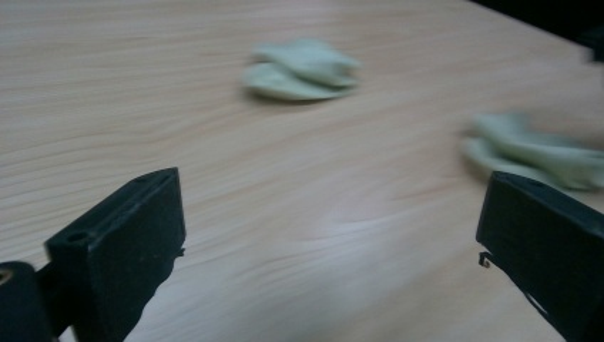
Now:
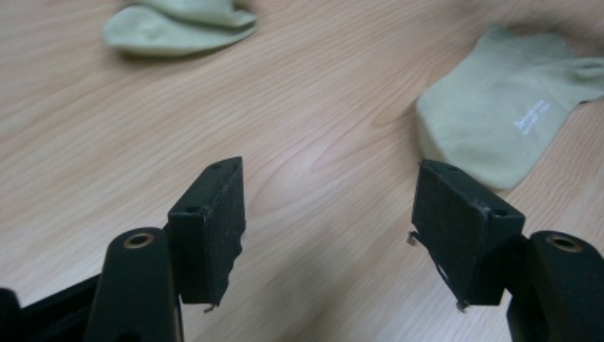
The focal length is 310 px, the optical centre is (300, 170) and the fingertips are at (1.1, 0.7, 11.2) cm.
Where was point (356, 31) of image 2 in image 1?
[433, 103]
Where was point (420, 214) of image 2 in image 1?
[493, 232]
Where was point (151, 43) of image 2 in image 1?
[276, 88]
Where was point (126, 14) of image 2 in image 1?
[261, 67]
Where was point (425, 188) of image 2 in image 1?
[500, 204]
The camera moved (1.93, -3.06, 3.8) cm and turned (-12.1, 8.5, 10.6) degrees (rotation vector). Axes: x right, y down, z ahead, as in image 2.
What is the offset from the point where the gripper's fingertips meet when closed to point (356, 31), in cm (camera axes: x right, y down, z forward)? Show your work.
Match in image 1: (433, 103)
Lens distortion: small
Without the rotation = (433, 103) rotated by (12.1, -8.5, -10.6) degrees = (369, 15)
Shift in y = 15 - 31 = -16 px
Pixels from centre = 15 - 170 = -155 px
Depth = (focal length * move down - pixels from centre * move ahead) / shift = (310 * (-3.06) - (-155) * 3.8) / (-16) = (-948.6 - (-589)) / (-16) = -359.6 / (-16) = 22.5 cm
Right of the camera = (x - centre x) * depth / focal length = (356 - 300) * 22.5 / 310 = 4.1 cm
Down from the camera = (y - centre y) * depth / focal length = (31 - 170) * 22.5 / 310 = -10.1 cm
Offset = (right, down, depth) - fingertips = (4.1, -10.1, 22.5) - (1.1, 0.7, 11.2) = (3.0, -10.8, 11.3) cm
Would closing now pinch that exact spot? no
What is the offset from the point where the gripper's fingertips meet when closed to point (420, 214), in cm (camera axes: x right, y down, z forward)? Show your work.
Match in image 1: (493, 232)
Lens distortion: small
Without the rotation = (493, 232) rotated by (12.1, -8.5, -10.6) degrees = (435, 135)
Shift in y = 135 - 214 = -79 px
Pixels from centre = 135 - 170 = -35 px
Depth = (focal length * move down - pixels from centre * move ahead) / shift = (310 * (-3.06) - (-35) * 3.8) / (-79) = (-948.6 - (-133)) / (-79) = -815.6 / (-79) = 10.3 cm
Right of the camera = (x - centre x) * depth / focal length = (420 - 300) * 10.3 / 310 = 4.0 cm
Down from the camera = (y - centre y) * depth / focal length = (214 - 170) * 10.3 / 310 = 1.5 cm
Offset = (right, down, depth) - fingertips = (4.0, 1.5, 10.3) - (1.1, 0.7, 11.2) = (2.9, 0.8, -0.9) cm
Would closing now pinch that exact spot? maybe
